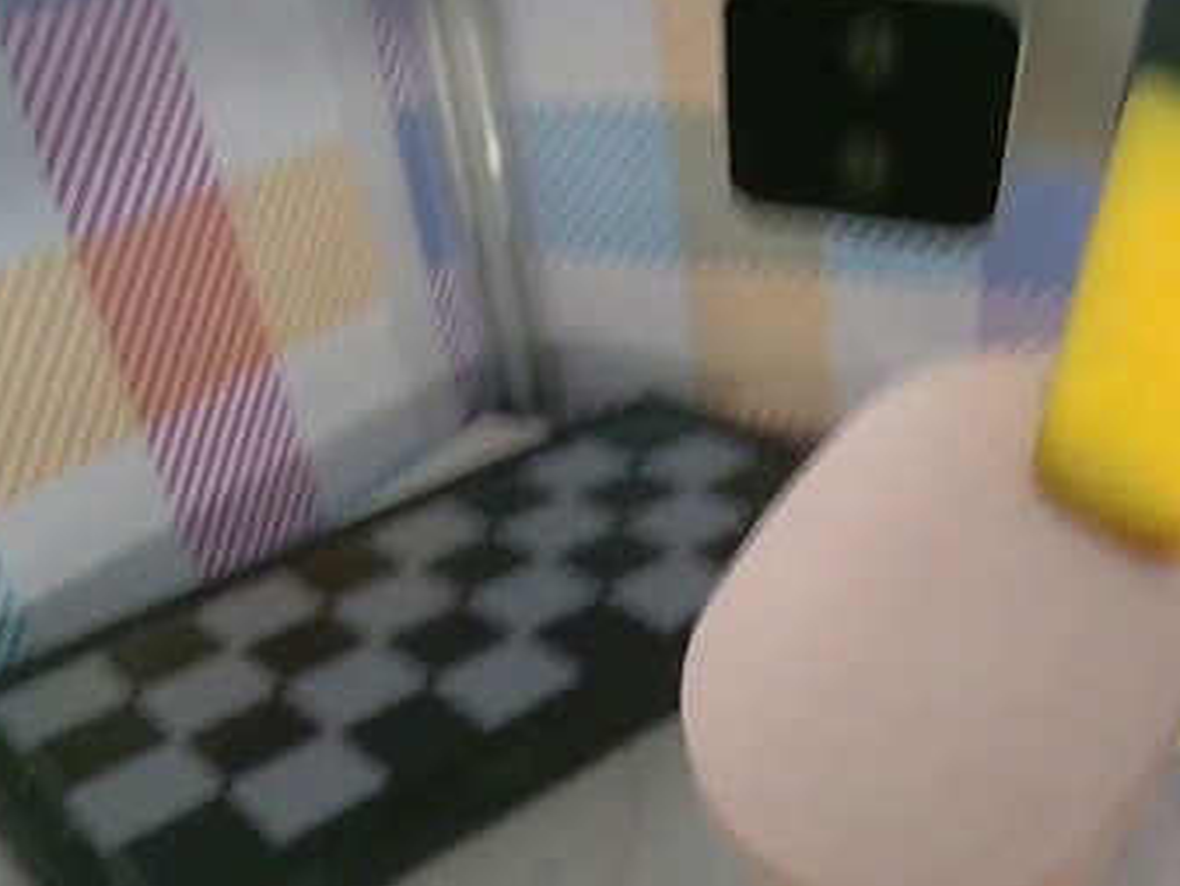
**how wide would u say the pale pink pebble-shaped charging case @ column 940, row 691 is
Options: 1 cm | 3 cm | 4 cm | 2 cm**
4 cm

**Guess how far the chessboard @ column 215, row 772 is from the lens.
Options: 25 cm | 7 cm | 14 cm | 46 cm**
46 cm

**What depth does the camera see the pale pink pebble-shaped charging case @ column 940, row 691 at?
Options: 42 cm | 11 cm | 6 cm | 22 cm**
11 cm

